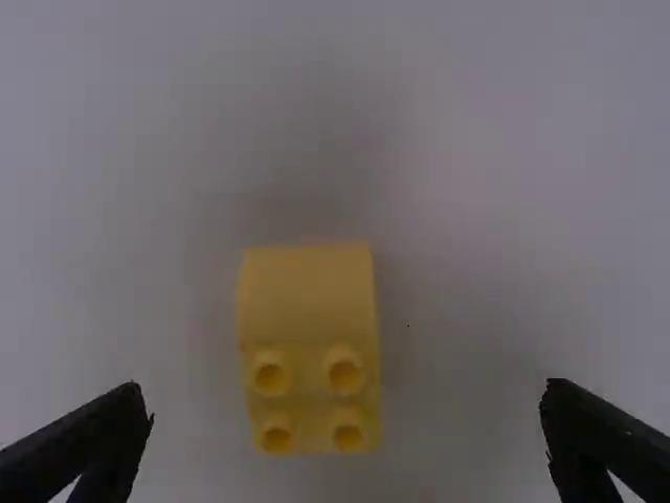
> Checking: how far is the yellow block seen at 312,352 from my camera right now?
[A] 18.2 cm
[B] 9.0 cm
[B] 9.0 cm
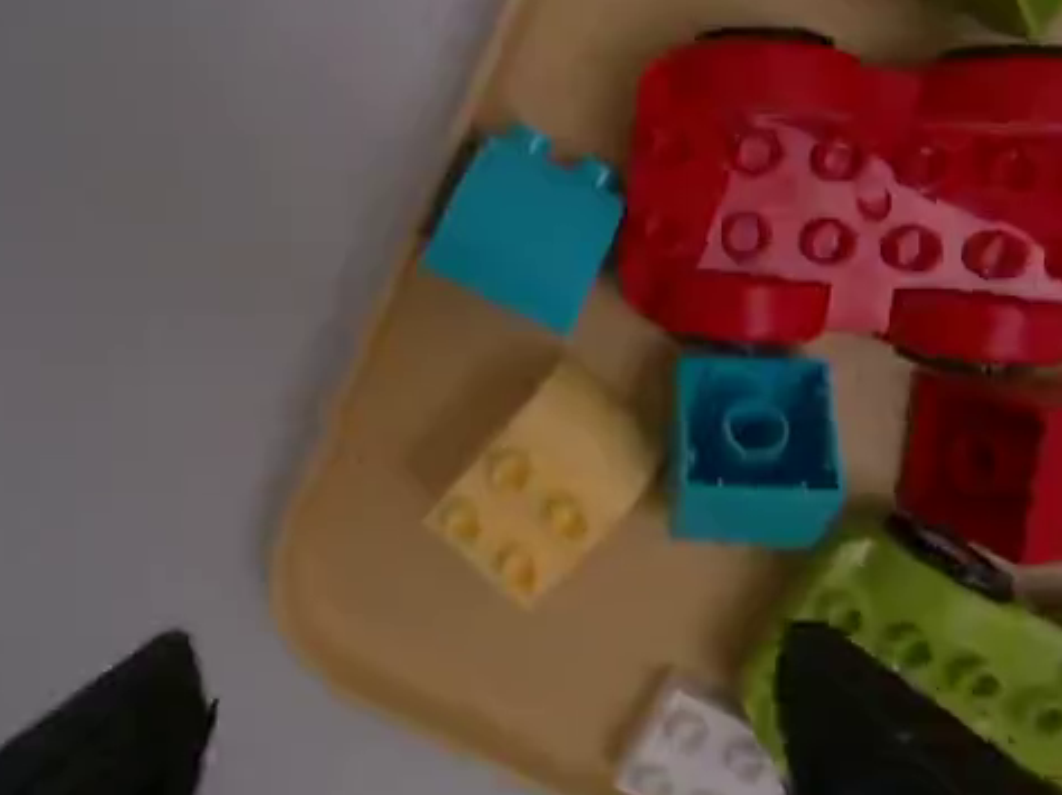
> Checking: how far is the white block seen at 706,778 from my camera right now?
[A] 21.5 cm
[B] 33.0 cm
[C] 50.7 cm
[A] 21.5 cm
